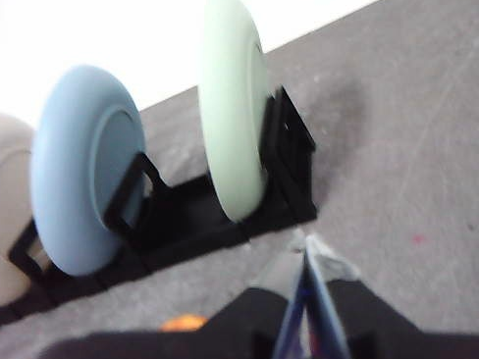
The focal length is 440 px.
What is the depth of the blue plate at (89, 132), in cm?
39.6
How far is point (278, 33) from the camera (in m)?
0.769
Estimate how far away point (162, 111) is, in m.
0.788
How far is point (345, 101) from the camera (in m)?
0.522
